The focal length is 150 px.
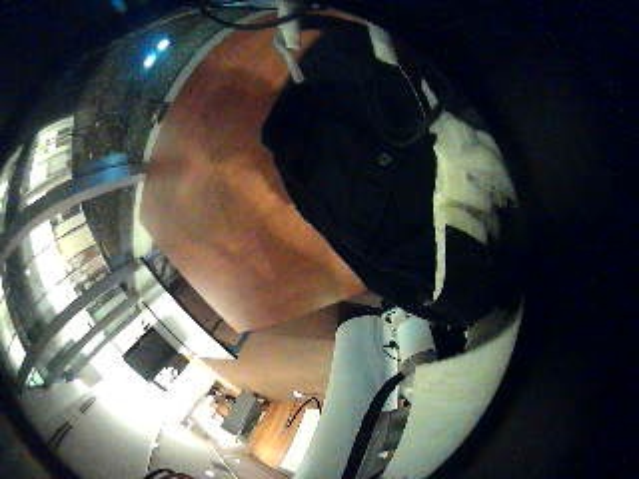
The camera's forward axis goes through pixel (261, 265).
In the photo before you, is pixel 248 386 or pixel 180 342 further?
pixel 248 386

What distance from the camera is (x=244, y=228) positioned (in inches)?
12.04

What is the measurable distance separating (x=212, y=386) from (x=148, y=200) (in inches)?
335.34

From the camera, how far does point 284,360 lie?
204.4 cm

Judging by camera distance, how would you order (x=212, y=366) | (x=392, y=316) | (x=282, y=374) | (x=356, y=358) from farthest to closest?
1. (x=212, y=366)
2. (x=282, y=374)
3. (x=356, y=358)
4. (x=392, y=316)

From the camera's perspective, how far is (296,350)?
1770mm

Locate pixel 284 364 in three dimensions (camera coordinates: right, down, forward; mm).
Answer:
(395, 1594, 2124)

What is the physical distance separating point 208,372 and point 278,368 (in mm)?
4964

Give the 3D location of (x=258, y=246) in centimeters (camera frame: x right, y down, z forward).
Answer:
(-0.3, -4.1, 31.4)

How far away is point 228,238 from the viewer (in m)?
0.338

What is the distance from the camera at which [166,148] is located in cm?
27.6

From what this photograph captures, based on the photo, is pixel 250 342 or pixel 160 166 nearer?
pixel 160 166

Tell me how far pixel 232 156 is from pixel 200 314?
9.290ft

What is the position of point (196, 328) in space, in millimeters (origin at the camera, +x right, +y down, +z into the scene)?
(-363, 361, 781)

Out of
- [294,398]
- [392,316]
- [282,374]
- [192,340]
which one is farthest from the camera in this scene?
[294,398]

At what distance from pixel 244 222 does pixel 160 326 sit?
1718 mm

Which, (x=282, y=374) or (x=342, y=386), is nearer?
(x=342, y=386)

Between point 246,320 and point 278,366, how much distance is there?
237.4 cm

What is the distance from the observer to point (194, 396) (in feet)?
15.934

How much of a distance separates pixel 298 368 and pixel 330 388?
154.4 centimetres

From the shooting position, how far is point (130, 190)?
0.824 meters

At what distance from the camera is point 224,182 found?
27.0cm

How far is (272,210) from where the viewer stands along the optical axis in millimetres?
261
